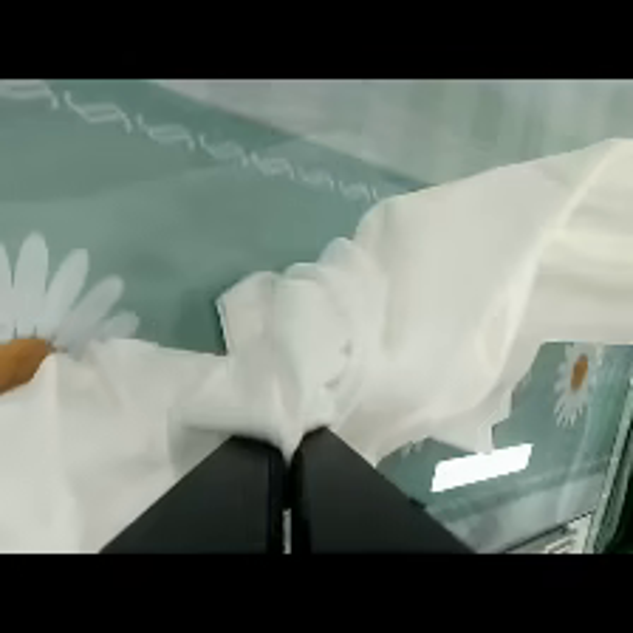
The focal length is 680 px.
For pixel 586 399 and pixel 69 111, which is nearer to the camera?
pixel 69 111

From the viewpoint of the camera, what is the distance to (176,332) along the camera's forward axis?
33.6 cm

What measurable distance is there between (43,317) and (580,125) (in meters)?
0.522

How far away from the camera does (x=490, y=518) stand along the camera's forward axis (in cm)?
64.5

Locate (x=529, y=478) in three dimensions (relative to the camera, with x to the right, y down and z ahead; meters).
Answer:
(0.241, 0.156, 0.696)

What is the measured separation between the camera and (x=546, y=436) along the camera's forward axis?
706 millimetres

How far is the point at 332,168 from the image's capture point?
1.295ft

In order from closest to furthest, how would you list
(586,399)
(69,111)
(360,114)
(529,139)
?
(69,111) → (360,114) → (529,139) → (586,399)

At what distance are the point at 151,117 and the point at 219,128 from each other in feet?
0.127

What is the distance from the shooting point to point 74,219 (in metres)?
0.288

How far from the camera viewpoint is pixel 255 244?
36.4 cm

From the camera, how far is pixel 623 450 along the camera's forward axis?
2.912 ft

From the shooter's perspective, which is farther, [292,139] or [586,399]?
[586,399]

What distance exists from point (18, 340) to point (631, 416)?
825 mm

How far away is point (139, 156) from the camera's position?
1.000 feet

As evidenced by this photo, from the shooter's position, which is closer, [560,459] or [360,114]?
[360,114]

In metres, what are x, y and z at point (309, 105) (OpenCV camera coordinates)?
(0.008, -0.121, 0.372)

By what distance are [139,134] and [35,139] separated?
0.048m

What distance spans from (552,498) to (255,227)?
21.74 inches

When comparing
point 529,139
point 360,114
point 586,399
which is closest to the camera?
point 360,114

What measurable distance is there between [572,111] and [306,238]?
0.343 m

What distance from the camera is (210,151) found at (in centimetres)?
33.2

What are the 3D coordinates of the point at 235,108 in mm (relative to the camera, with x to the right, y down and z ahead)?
(-29, -109, 337)
